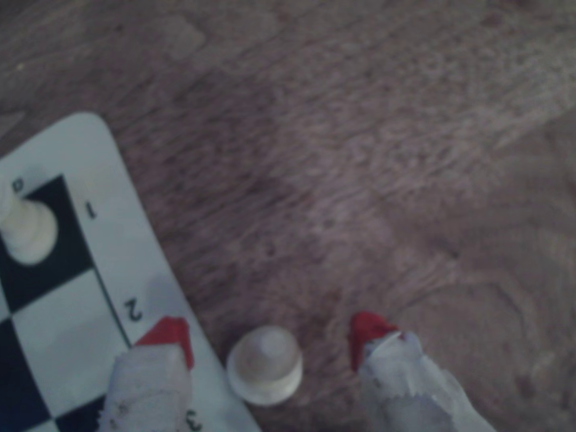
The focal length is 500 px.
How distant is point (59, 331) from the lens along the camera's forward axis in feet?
0.447

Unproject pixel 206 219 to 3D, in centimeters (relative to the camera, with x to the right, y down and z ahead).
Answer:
(-2.5, 0.1, 15.2)

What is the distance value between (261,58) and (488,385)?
0.140 metres

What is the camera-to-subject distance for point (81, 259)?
145 mm

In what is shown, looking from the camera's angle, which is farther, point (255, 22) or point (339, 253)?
point (255, 22)

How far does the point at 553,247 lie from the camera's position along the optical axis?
154mm

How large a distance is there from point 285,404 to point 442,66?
13.8cm

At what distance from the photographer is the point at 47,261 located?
144mm

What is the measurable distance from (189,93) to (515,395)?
0.152 m

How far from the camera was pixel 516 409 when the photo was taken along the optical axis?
0.132 m

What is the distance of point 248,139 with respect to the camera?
0.164 m

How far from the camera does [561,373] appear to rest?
0.449 ft

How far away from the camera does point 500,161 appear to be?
0.165 metres

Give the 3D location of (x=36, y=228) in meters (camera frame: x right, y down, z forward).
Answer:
(-0.080, 0.003, 0.137)

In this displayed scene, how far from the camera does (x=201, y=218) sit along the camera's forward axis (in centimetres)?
15.2

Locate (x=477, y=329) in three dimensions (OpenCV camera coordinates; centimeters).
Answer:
(5.9, 3.6, 14.2)

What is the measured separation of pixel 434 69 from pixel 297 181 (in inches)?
2.94

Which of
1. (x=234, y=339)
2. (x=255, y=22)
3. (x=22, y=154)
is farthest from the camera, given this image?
(x=255, y=22)

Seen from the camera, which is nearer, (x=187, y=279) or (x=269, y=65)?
(x=187, y=279)

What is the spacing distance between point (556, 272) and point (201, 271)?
12.0 cm

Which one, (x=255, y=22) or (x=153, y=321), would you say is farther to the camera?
(x=255, y=22)

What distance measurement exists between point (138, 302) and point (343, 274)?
6.3 cm

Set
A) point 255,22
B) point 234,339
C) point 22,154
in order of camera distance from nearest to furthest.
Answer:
point 234,339 < point 22,154 < point 255,22
